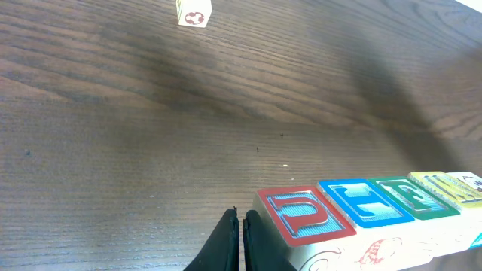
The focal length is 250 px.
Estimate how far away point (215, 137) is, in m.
0.25
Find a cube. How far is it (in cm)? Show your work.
Location: (190, 18)
Edges: (177, 13), (210, 13)
Span in the image = 210 - 177 = 33 px
Physical span ≈ 3.4 cm
Distance = focal length × physical span / span in the image = 250 × 3.4 / 33 = 25.8 cm
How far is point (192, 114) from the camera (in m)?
0.25
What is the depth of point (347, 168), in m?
0.32
